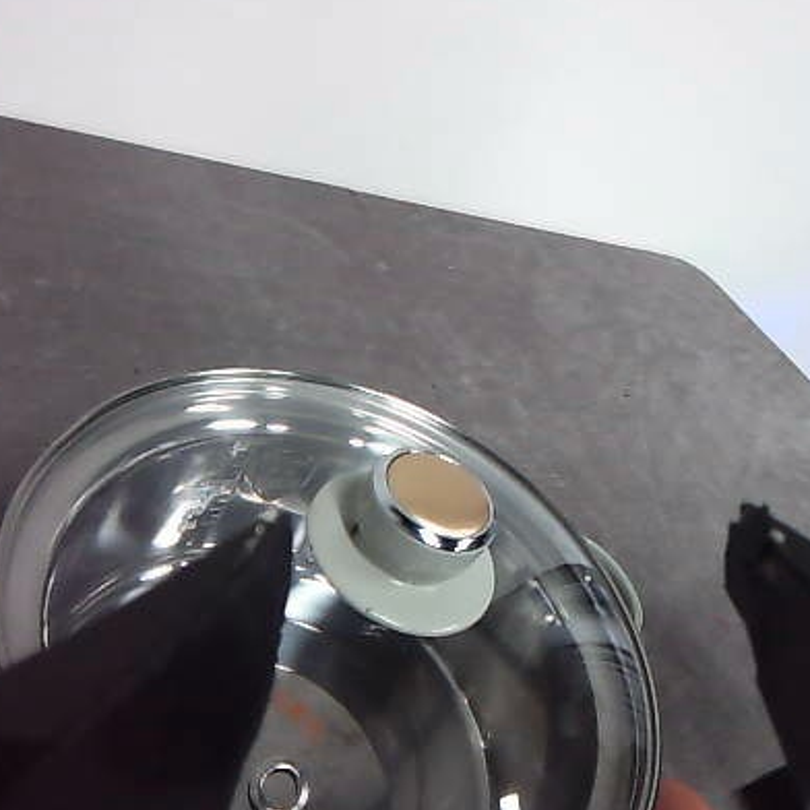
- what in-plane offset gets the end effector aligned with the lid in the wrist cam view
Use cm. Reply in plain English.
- I'd say 2.3 cm to the left and 23.5 cm down.
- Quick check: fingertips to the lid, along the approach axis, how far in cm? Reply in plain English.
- The lid: 24.0 cm.
